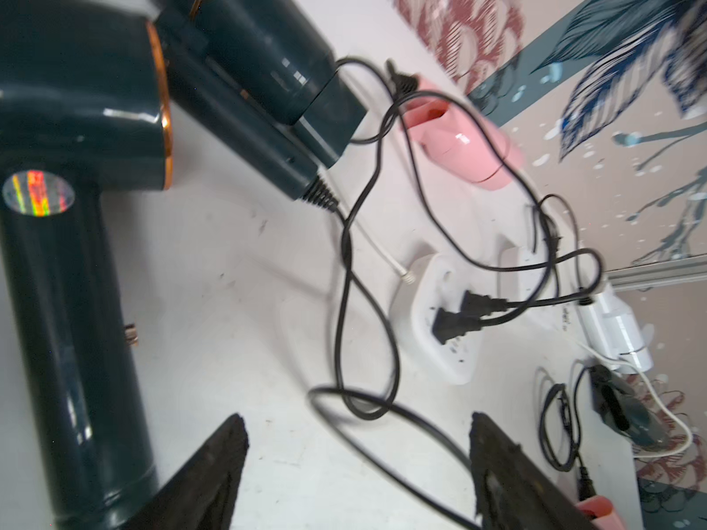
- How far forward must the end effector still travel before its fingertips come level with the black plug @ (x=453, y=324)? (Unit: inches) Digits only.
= 5.5
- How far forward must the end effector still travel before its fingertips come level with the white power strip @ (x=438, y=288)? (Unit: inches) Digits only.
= 6.8
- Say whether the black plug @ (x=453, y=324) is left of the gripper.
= no
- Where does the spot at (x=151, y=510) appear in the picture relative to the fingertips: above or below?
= below
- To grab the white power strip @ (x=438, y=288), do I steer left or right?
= right
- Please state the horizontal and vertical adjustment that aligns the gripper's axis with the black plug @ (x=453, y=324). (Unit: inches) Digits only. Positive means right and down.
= 3.3, 2.8
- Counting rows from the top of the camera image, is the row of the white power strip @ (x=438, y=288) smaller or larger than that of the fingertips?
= smaller
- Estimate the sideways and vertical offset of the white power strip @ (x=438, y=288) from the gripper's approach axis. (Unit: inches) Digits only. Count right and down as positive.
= 3.0, 2.3
